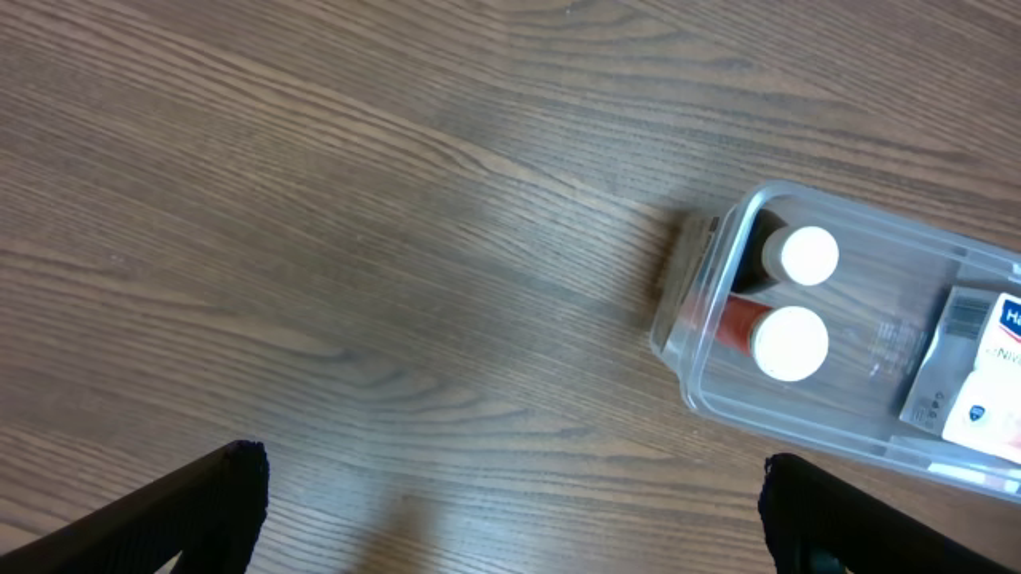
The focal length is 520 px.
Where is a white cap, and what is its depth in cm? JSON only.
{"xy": [788, 335], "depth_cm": 23.1}
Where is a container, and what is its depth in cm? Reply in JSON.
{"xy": [831, 412], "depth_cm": 39.3}
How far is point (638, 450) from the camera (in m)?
0.38
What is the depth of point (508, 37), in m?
0.34
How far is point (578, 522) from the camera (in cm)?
38.7
